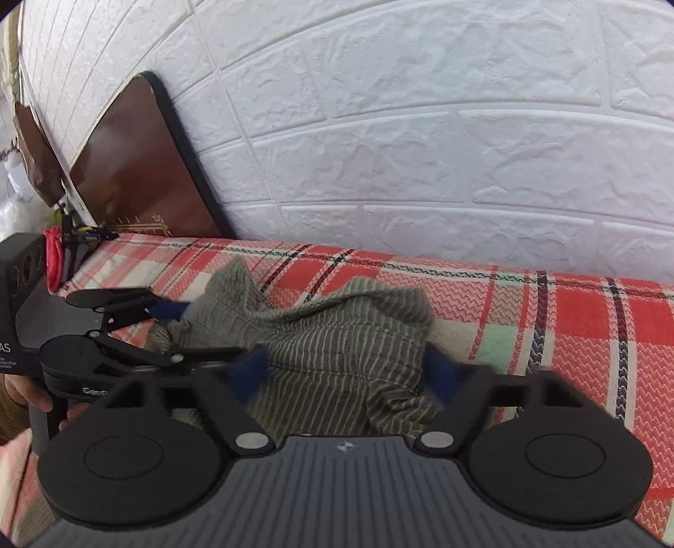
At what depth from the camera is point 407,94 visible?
0.595ft

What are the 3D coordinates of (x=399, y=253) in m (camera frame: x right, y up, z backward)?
(0.049, 0.017, -0.282)

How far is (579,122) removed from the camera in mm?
132

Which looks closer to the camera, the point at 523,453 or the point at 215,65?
the point at 523,453

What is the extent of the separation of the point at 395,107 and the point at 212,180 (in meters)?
0.256

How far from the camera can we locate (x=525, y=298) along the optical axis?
15.9 cm

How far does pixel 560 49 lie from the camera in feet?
0.358

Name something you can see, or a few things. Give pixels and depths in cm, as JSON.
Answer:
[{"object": "bed cover", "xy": [568, 337], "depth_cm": 13.0}, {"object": "brown board", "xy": [139, 169], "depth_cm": 39.5}]

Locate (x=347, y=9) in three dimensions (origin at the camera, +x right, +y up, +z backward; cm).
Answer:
(0.1, 17.2, -15.2)

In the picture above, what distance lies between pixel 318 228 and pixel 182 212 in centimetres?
23.2

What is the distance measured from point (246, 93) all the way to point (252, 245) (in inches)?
6.26

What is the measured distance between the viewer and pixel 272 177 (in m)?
0.299

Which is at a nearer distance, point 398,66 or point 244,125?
point 398,66

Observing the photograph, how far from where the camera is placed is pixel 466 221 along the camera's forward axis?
0.227 metres

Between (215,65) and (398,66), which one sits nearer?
(398,66)

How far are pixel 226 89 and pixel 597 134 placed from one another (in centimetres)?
30.1

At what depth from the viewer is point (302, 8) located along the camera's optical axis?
0.162 metres

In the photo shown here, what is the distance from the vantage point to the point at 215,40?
20.8cm
